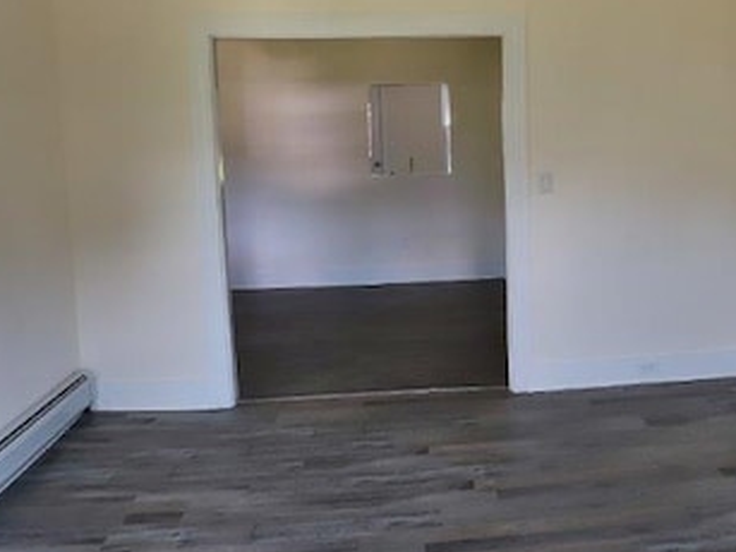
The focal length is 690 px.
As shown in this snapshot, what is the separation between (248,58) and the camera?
22.1 feet

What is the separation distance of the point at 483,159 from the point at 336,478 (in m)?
4.44

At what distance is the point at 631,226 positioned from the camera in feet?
11.9

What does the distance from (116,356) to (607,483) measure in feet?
8.46

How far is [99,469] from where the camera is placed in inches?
134

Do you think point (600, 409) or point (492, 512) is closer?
point (492, 512)

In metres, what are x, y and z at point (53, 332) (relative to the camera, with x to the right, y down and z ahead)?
(-1.44, 0.24, 3.70)

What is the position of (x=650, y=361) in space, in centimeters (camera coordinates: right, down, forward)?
(160, 48, 374)

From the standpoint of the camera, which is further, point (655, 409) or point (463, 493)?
point (655, 409)

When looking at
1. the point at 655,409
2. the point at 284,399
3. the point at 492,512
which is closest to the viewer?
the point at 492,512

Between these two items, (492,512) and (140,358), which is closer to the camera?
(492,512)

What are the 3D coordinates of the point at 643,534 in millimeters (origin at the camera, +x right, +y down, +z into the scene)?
(983, 909, 2428)

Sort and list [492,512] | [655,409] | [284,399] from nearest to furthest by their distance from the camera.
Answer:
[492,512] < [655,409] < [284,399]

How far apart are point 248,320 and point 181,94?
259 cm

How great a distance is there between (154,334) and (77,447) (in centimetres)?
62

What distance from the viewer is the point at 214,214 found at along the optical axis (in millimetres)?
3778

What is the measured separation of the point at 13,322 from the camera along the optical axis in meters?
3.34

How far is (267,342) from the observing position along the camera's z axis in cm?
523

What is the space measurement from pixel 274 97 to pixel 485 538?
5.24 meters

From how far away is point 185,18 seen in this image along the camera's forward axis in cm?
358

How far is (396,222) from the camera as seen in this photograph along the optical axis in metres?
7.00

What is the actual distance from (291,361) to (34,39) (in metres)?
2.32

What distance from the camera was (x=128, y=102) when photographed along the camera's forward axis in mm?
3703
